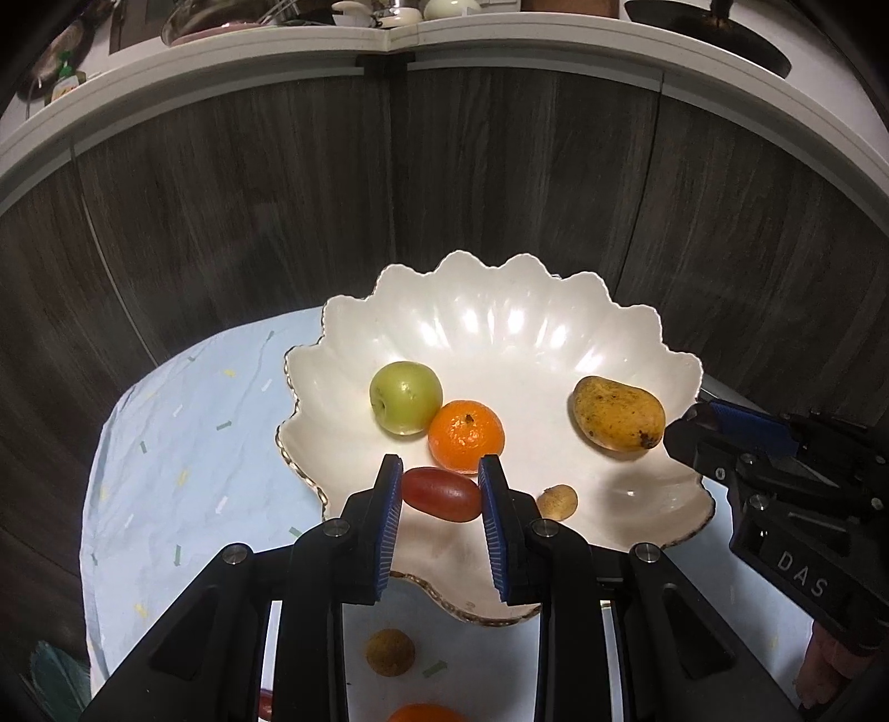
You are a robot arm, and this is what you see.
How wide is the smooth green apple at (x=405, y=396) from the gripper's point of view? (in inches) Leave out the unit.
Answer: 1.8
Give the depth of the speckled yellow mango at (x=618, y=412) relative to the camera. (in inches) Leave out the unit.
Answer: 8.0
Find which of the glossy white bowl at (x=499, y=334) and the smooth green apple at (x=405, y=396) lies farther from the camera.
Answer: glossy white bowl
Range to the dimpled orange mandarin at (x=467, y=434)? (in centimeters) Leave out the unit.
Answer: 19.7
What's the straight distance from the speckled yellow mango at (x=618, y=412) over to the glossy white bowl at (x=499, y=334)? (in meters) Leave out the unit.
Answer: 0.131
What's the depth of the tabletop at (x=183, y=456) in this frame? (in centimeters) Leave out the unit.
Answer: 21.4
